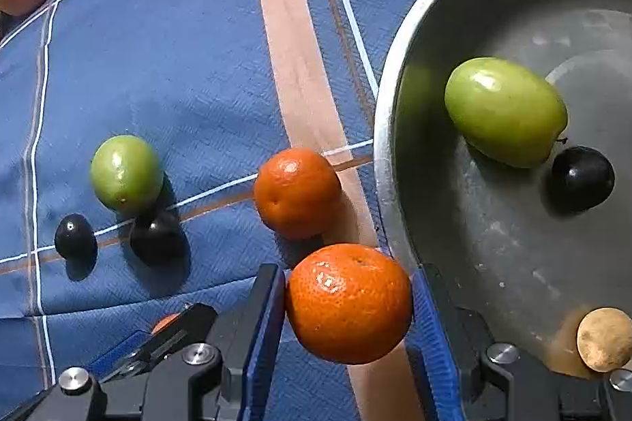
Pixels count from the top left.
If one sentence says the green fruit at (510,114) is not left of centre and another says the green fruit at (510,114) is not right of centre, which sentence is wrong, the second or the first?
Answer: the second
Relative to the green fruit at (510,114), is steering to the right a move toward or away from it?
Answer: toward
